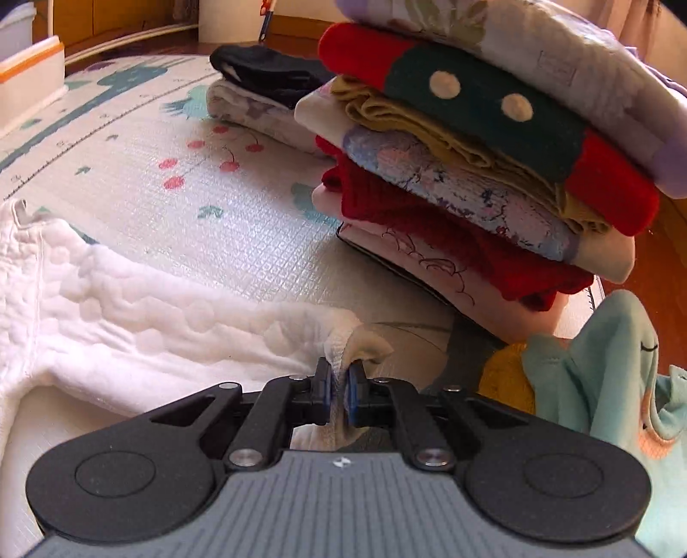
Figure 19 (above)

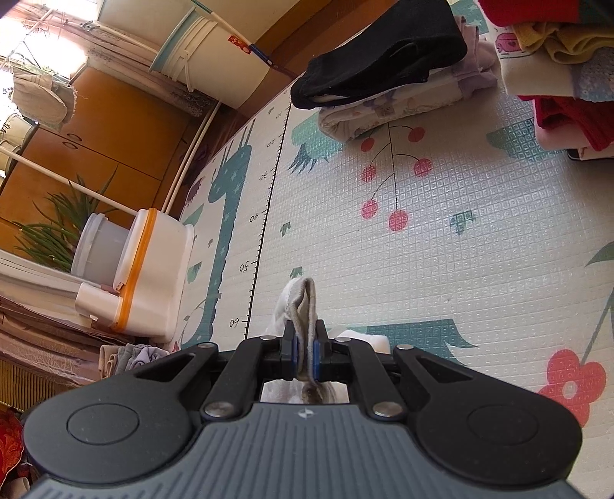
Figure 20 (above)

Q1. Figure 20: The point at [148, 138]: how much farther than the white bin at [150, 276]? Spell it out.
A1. sixty-three centimetres

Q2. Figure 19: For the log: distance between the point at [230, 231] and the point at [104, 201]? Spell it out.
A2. fifteen centimetres

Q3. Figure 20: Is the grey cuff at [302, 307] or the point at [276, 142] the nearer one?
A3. the grey cuff at [302, 307]

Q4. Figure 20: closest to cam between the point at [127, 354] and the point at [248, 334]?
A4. the point at [248, 334]

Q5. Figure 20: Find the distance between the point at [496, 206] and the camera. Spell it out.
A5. twenty centimetres

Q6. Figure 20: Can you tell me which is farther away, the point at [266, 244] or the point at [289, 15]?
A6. the point at [289, 15]

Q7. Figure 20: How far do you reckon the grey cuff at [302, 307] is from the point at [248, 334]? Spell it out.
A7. thirty-two centimetres

